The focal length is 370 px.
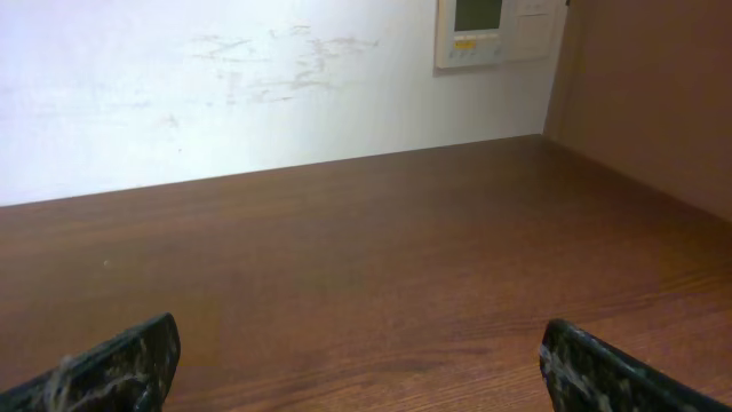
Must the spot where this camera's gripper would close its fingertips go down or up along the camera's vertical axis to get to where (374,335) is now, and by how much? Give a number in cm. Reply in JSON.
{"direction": "down", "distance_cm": 7.5}

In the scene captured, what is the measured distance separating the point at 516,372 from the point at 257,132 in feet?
1.565

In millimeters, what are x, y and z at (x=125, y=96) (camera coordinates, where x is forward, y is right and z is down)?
(509, -329, -149)

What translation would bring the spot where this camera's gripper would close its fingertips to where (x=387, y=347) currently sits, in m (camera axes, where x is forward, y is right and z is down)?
(0.206, 0.020, 0.081)

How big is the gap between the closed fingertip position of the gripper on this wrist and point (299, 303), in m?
0.266

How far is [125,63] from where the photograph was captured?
1.611ft

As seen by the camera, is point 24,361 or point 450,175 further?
point 450,175

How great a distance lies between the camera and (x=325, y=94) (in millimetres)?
581

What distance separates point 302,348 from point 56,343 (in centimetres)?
21.2

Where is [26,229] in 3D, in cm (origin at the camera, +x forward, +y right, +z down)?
(47.8, -43.7, 3.3)

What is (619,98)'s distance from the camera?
1.834 ft

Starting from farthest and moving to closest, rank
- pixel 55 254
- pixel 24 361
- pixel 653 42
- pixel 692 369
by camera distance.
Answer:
pixel 653 42 > pixel 55 254 > pixel 24 361 > pixel 692 369

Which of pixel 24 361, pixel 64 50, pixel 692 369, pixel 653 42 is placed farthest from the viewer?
pixel 653 42

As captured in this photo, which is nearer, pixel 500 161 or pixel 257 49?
pixel 257 49

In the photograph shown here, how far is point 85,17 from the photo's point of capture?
1.502 feet

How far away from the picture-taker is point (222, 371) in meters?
0.286

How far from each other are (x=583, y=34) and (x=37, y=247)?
836mm

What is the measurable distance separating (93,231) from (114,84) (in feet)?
0.657

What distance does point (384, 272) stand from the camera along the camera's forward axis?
1.250ft

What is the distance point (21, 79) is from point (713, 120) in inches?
34.05

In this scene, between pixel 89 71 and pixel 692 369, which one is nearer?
pixel 692 369

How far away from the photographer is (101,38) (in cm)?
47.2

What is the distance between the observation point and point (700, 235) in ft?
1.374

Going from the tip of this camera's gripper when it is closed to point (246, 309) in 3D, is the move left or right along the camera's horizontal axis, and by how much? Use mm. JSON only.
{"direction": "left", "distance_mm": 107}

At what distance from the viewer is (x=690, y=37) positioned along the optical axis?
46.0 centimetres

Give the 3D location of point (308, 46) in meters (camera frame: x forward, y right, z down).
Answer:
(0.543, -0.080, -0.232)

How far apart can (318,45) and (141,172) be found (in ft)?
1.080
